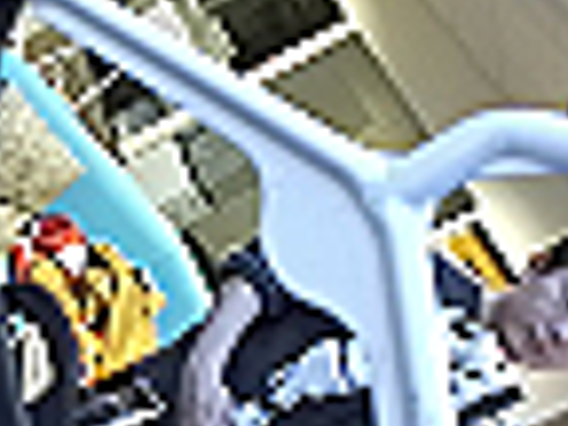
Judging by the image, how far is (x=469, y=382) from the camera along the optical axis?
99.4 cm

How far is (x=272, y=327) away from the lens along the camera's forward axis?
110.5 centimetres

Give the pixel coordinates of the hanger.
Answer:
[382,232]

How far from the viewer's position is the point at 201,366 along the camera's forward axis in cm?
105.5

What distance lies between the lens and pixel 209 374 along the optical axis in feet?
3.417

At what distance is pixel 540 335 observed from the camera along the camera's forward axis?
123.7cm
